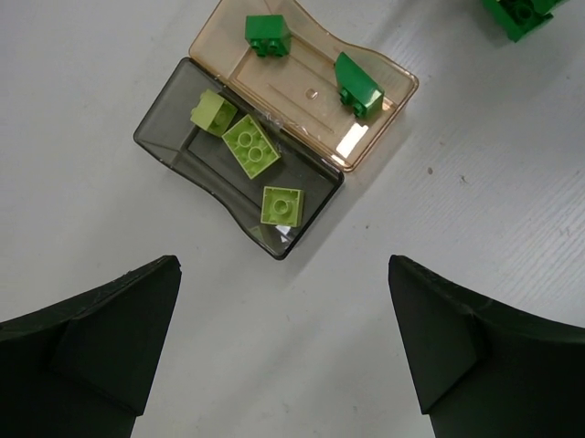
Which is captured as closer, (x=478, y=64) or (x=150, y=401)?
(x=478, y=64)

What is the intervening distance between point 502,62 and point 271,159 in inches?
8.00

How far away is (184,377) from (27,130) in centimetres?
31.5

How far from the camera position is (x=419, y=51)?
0.979 ft

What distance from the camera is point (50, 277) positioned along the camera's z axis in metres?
0.386

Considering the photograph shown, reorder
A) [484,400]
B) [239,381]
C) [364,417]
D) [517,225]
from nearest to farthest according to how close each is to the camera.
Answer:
[484,400] < [517,225] < [364,417] < [239,381]

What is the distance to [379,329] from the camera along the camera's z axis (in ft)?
1.027

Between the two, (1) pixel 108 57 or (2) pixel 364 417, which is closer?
(2) pixel 364 417

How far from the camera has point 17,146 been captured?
0.390 meters

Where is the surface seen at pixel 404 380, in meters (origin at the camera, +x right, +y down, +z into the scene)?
(0.095, 0.137, 0.310)

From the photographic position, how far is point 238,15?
28.7cm

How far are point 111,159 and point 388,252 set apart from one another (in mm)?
290

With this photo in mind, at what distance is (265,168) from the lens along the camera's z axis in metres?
0.304

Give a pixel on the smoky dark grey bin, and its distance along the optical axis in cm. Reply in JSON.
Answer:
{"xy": [174, 146], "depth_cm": 33.2}

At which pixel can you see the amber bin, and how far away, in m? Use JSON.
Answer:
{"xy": [311, 91], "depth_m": 0.319}

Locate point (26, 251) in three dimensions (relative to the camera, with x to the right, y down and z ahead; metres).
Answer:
(-0.298, 0.030, 0.392)

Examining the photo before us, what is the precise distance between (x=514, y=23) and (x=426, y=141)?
103 mm

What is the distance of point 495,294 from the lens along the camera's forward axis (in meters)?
0.292

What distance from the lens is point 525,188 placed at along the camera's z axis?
28.5 cm
